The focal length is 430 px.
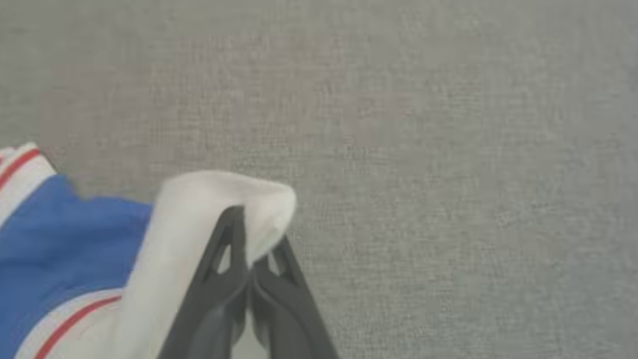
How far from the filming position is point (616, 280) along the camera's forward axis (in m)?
0.218

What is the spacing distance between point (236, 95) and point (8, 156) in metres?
0.115

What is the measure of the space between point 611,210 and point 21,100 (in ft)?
0.973

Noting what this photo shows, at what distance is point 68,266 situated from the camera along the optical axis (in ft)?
0.547

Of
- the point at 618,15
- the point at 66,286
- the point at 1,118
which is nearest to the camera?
the point at 66,286

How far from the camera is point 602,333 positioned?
0.208m

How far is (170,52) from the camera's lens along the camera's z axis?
0.712 ft

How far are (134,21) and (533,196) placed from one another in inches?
8.82

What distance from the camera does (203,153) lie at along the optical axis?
19.8cm

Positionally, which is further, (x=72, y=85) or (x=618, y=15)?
(x=618, y=15)

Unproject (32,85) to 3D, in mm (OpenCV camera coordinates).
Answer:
(-148, -50, 197)

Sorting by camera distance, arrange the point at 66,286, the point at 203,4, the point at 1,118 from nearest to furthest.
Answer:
1. the point at 66,286
2. the point at 1,118
3. the point at 203,4

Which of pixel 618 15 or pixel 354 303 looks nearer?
pixel 354 303

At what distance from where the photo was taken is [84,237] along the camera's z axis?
168 mm

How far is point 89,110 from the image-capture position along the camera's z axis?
19.6cm

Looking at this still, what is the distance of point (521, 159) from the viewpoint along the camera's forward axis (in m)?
0.230

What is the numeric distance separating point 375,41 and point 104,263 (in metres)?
0.179

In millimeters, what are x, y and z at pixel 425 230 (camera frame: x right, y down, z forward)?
(47, 23, 206)

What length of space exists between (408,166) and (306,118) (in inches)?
2.12

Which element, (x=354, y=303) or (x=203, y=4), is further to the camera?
(x=203, y=4)

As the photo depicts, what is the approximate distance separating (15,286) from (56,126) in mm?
79

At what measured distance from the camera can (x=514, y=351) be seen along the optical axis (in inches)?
7.72

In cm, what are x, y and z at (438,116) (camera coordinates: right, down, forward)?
(5.9, -3.2, 22.9)
